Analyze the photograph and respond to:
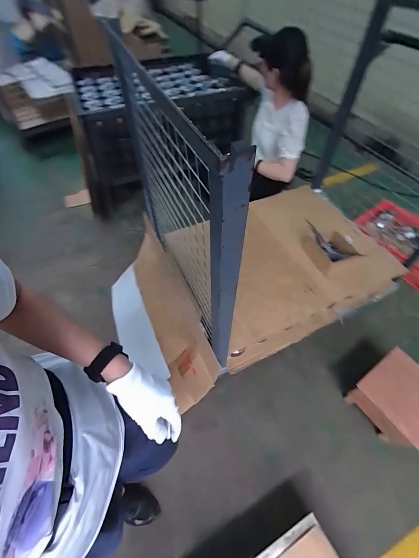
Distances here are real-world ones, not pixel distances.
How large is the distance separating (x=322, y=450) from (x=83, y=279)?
5.111ft

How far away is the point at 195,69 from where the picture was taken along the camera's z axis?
5.743 feet

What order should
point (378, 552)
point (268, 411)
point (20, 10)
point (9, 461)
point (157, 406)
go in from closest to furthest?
1. point (9, 461)
2. point (157, 406)
3. point (378, 552)
4. point (268, 411)
5. point (20, 10)

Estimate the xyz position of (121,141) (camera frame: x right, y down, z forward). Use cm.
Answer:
(-50.3, -79.0, 148.3)

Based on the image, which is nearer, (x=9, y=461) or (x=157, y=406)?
(x=9, y=461)

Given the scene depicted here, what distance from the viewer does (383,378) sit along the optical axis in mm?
1090

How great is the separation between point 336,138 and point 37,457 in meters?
1.978

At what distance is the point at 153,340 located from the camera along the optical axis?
1.267 m

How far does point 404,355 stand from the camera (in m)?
1.077

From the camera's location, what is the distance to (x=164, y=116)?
17.48 inches

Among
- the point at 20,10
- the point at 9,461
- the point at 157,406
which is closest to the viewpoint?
the point at 9,461

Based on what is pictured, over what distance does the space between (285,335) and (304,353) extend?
1.368 ft

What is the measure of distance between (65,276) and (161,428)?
144.9 centimetres

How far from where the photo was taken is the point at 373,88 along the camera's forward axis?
1313 millimetres

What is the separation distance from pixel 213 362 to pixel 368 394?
26.71 inches

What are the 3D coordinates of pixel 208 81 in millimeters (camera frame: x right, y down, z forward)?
(-8, -1373, 1790)

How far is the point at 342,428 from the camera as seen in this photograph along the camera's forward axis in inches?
45.97

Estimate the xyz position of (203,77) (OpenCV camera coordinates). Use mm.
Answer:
(-45, -1404, 1802)

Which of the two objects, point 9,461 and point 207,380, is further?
point 207,380

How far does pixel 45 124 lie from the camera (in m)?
1.757

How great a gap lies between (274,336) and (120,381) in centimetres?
80.2

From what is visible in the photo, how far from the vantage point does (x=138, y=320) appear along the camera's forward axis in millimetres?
1338

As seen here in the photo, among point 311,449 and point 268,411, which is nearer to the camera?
point 311,449
